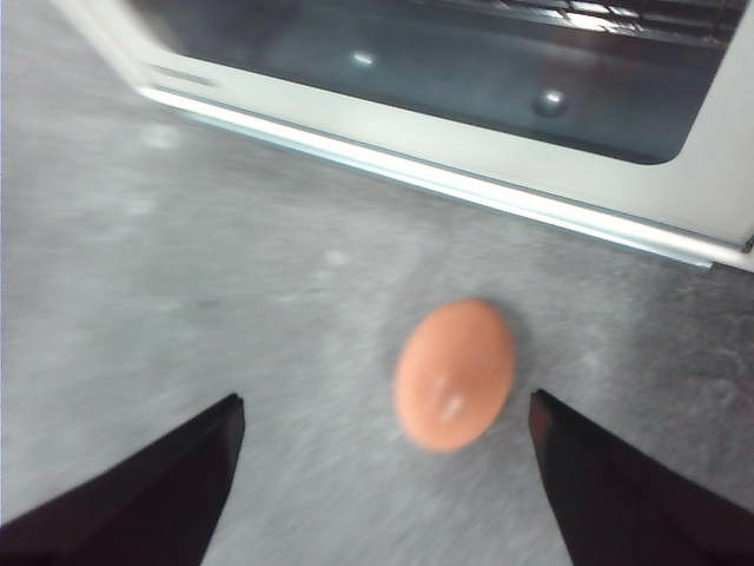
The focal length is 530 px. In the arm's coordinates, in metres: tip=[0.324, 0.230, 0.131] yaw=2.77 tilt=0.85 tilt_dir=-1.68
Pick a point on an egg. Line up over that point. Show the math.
Egg: pixel (456, 373)
Where the gripper would land: (456, 461)
Gap right in the image ≈ 0.007 m
Gap up in the image ≈ 0.026 m
Image right, in the arm's axes = (cos(yaw), sin(yaw)) = (cos(2.77), sin(2.77)) = (-0.932, 0.363)
Image up, in the arm's axes = (-sin(yaw), cos(yaw)) = (-0.363, -0.932)
Move = gap right * image right + gap up * image up = 0.007 * (-0.932, 0.363) + 0.026 * (-0.363, -0.932) = (-0.016, -0.022) m
Target = tip + move = (0.324, 0.230) + (-0.016, -0.022) = (0.308, 0.208) m
Distance to move = sqrt((-0.016)^2 + (-0.022)^2) = 0.027 m
Lined up before the move (within 0.02 m)? 0.027 >= 0.02, so no
